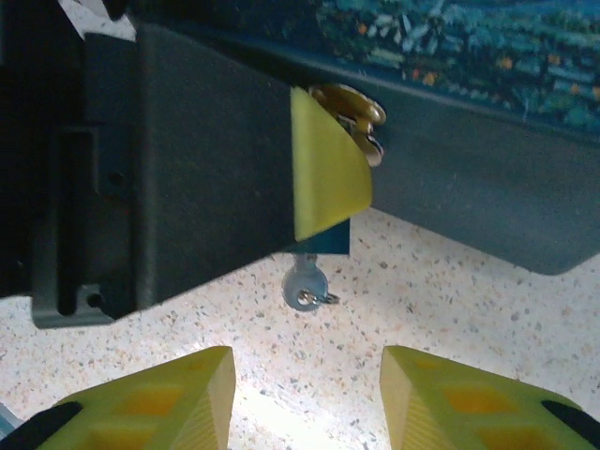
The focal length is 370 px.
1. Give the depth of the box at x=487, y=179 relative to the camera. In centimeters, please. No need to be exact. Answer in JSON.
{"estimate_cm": 11}
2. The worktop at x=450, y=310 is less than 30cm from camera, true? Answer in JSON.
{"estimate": true}
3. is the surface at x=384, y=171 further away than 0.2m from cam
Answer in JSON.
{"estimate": false}
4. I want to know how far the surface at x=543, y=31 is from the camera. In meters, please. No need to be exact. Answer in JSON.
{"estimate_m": 0.08}
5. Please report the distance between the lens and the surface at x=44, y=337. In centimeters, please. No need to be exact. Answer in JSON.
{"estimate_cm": 23}
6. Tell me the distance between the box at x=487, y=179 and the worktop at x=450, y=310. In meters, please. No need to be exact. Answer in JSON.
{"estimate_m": 0.09}
